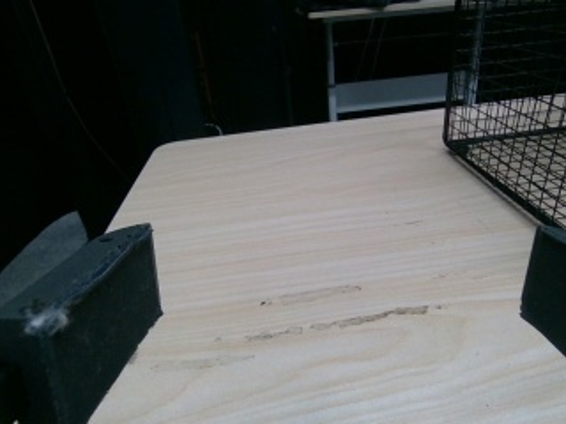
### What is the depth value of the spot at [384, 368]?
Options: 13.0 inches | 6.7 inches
6.7 inches

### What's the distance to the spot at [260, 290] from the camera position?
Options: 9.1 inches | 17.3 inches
9.1 inches

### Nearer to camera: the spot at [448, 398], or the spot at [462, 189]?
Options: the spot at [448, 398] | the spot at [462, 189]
the spot at [448, 398]

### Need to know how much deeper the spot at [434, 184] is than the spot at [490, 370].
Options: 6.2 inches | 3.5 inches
6.2 inches

